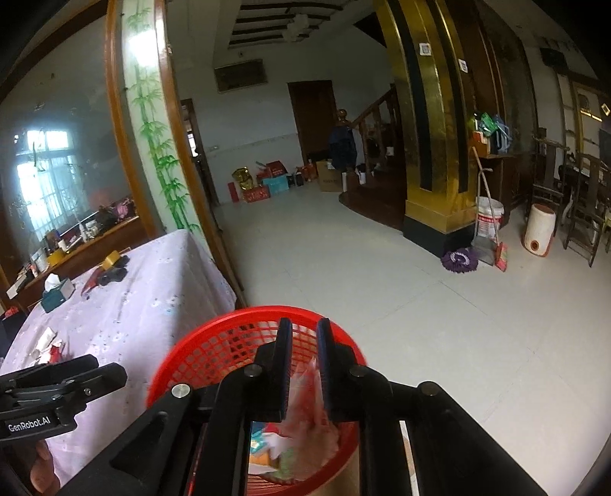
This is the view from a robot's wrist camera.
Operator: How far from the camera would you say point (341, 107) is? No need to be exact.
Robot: about 4.04 metres
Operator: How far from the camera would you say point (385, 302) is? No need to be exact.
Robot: about 1.33 metres
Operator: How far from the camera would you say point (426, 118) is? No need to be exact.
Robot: about 1.18 metres
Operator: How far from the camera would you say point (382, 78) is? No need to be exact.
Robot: about 3.66 metres
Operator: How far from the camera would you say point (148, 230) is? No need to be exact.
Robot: about 0.87 metres
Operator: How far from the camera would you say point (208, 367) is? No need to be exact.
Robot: about 0.24 metres
